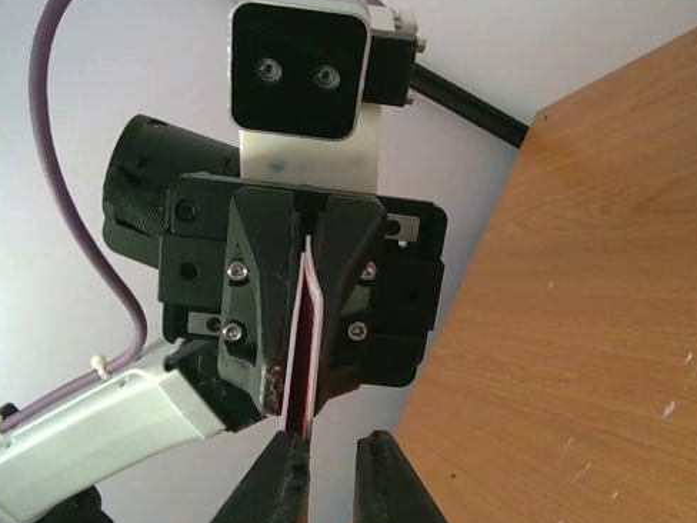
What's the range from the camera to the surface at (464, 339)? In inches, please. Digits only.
28.3

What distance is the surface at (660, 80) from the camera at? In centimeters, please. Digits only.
58.0

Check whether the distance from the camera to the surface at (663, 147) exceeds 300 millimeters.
yes

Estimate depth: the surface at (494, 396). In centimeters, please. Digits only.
59.2

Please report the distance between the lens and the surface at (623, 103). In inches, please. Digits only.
24.7

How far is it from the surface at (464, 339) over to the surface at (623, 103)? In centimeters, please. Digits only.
33.0

